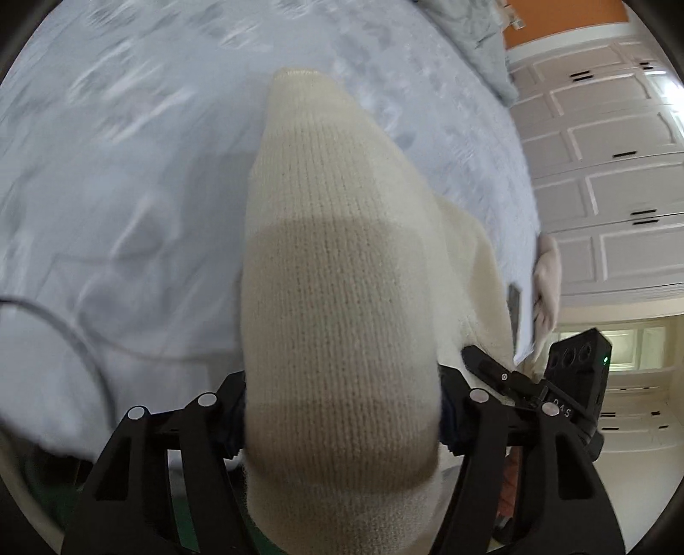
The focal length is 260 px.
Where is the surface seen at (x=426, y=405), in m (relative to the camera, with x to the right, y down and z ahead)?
(0.027, 0.041, 0.073)

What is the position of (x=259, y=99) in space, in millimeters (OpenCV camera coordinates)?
(-70, -153, 180)

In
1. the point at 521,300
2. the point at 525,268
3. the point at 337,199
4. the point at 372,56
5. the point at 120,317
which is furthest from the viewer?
the point at 525,268

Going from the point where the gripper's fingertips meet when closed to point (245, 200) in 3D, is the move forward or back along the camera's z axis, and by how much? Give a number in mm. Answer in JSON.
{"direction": "forward", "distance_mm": 42}

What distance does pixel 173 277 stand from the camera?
5.48 inches

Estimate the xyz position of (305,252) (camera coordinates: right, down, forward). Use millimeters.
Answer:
(-11, -8, 84)

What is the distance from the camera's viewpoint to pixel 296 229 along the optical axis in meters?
0.087

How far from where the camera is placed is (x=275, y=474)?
6.4 centimetres

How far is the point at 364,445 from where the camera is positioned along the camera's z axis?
0.209ft

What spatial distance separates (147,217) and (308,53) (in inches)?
9.94

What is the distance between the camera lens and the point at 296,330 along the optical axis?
77 mm

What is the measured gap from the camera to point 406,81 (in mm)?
335

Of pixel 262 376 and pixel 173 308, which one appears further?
pixel 173 308

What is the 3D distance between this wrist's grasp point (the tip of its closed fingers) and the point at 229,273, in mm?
88

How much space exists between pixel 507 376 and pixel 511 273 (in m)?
0.456

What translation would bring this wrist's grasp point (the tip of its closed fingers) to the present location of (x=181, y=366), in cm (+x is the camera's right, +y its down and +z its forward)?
(-10.0, 2.1, 0.7)

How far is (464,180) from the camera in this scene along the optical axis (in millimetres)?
394

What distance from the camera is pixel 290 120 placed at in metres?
0.105

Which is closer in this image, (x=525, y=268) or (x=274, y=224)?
(x=274, y=224)

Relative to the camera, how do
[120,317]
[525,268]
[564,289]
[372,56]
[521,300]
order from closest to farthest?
[120,317], [372,56], [521,300], [525,268], [564,289]

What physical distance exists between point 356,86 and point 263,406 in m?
0.334

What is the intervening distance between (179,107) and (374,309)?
20.0 centimetres

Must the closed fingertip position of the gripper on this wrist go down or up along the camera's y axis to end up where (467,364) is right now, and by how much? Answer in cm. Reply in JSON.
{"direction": "down", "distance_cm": 3.3}

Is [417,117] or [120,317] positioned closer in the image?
[120,317]

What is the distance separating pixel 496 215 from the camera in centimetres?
48.5

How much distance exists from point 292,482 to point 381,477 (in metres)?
0.027

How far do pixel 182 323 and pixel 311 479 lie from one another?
124 mm
